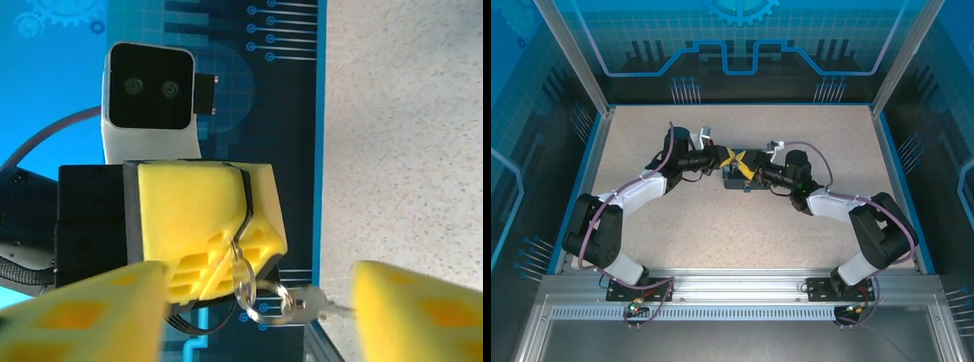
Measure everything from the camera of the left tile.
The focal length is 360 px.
Query: how far do the fingers have to go forward to get to the small metal key at pixel (315, 302)
In cm, please. Roughly is fine.
Result: 1 centimetre
Query: Looking at the gripper, is the small metal key at pixel (315, 302) off to its left or its right?
1: right 2: left
Result: 1
